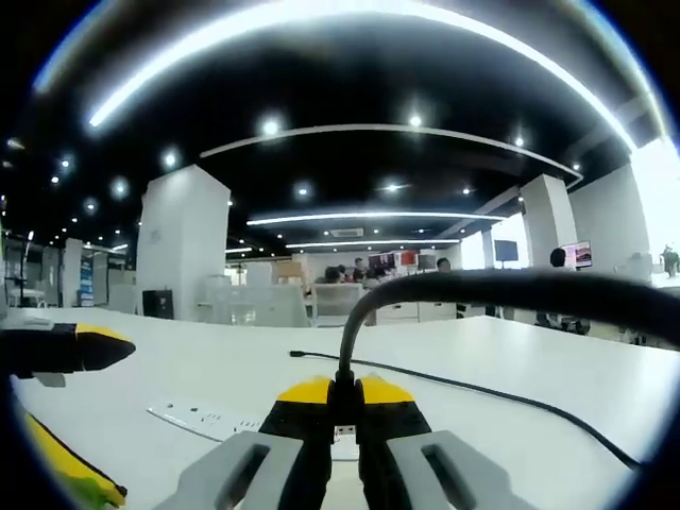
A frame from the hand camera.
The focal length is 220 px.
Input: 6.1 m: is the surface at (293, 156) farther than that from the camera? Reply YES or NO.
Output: NO.
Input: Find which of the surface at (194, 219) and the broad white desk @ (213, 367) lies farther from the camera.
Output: The surface at (194, 219) is further.
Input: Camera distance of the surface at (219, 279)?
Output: I'd estimate 2.2 m.
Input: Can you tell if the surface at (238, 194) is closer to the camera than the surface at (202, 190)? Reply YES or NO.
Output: NO.
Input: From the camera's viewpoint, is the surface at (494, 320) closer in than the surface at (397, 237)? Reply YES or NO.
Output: YES.
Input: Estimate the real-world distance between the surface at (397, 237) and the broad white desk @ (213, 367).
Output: That's roughly 5.3 m.
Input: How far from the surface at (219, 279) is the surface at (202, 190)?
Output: The distance is about 1.3 m.
